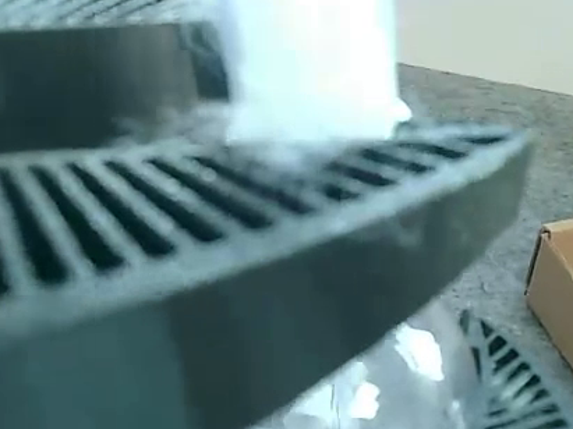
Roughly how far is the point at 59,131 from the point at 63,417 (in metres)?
0.06

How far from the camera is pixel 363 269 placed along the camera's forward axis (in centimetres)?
5.5

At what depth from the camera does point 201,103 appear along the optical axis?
0.309 ft

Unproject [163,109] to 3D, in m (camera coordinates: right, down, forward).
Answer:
(-0.018, -0.015, 0.093)

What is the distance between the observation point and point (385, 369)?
10.1 centimetres

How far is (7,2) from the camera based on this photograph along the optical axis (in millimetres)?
94

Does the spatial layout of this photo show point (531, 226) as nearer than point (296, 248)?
No

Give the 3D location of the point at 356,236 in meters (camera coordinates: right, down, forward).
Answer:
(0.006, 0.002, 0.054)

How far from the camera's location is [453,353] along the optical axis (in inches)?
4.15

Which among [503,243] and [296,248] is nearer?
[296,248]

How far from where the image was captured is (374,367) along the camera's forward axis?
101 millimetres

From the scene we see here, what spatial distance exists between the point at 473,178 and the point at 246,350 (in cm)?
3.1

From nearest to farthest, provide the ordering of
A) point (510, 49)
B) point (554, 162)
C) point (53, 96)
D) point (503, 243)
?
point (53, 96)
point (503, 243)
point (554, 162)
point (510, 49)

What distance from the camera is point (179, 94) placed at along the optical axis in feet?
0.30

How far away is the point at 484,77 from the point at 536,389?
0.40 metres

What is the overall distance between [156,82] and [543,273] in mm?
213

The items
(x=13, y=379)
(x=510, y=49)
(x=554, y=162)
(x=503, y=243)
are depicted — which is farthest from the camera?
(x=510, y=49)

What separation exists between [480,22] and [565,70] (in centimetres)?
6.7

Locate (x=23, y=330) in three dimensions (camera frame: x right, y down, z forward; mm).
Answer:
(-17, 7, 41)

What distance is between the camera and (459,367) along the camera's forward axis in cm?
10.4

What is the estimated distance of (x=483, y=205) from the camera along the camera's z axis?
66 mm

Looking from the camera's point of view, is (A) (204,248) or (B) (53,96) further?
(B) (53,96)
